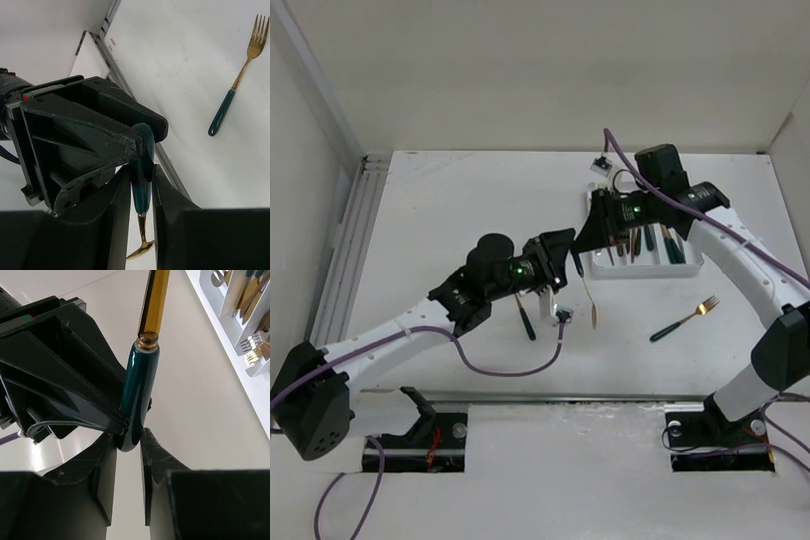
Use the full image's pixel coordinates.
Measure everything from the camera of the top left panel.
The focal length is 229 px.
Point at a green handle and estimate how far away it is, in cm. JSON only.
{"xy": [222, 112], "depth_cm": 37.1}
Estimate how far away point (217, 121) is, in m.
0.38
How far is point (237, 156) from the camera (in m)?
0.36
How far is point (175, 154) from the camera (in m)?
0.47
